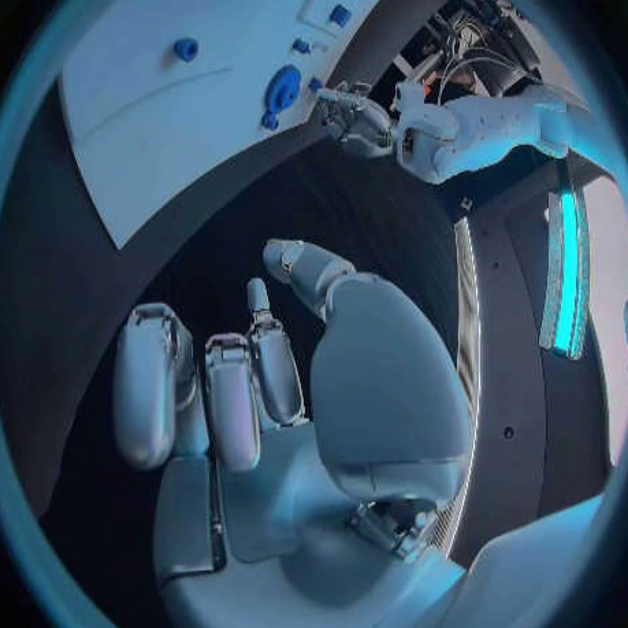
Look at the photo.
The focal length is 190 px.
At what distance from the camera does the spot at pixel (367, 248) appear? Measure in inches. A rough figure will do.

about 40 in

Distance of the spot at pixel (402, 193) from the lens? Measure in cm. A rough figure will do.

about 142 cm

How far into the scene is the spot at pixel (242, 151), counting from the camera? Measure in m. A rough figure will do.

about 0.24 m

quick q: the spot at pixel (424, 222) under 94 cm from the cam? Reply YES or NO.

NO

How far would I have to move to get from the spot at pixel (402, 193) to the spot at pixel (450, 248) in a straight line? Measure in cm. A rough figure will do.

about 90 cm

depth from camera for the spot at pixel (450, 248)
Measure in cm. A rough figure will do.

about 177 cm

